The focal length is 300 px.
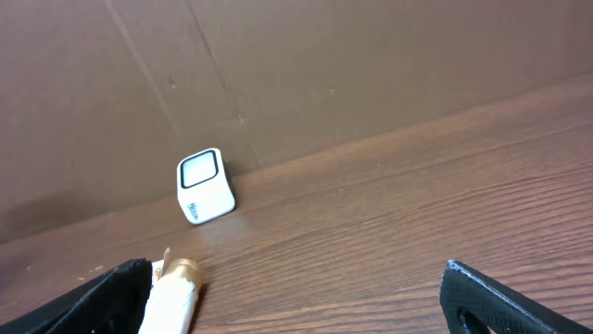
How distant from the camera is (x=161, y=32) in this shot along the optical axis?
0.559m

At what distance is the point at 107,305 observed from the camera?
7.5 centimetres

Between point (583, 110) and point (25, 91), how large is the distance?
102.6 cm

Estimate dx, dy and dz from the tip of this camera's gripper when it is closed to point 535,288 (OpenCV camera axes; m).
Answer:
(0.203, 0.068, 0.155)

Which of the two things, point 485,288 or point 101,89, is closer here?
point 485,288

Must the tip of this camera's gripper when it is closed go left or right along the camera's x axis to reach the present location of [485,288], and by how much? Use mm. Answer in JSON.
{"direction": "right", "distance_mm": 47}

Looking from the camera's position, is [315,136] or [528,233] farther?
[315,136]

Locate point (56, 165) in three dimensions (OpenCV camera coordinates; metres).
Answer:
(-0.567, 0.000, 0.709)

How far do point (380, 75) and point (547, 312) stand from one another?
555 mm

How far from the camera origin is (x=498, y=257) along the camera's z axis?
286 millimetres

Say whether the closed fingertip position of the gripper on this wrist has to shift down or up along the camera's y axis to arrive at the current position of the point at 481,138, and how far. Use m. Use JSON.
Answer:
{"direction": "up", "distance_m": 0.078}

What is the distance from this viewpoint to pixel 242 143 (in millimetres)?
650

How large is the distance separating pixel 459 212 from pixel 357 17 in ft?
1.214

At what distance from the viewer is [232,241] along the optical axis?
45.8 centimetres

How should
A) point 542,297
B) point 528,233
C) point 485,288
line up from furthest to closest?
1. point 528,233
2. point 542,297
3. point 485,288

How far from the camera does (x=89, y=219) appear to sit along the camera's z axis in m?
0.749

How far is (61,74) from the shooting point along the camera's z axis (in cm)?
60.9

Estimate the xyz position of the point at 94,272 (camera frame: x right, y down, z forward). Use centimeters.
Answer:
(-34.5, 18.4, 51.4)

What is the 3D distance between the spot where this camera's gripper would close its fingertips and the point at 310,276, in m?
0.266

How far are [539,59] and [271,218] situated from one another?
555 mm

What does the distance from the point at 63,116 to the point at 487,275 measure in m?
0.806

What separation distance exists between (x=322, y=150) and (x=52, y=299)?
0.540m

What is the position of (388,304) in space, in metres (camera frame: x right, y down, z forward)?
(0.089, 0.131, 0.281)

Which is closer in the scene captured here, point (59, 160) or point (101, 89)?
point (101, 89)

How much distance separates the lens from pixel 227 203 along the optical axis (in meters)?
0.533

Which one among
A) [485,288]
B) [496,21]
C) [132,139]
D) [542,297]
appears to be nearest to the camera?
[485,288]

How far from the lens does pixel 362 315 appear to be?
0.916 feet
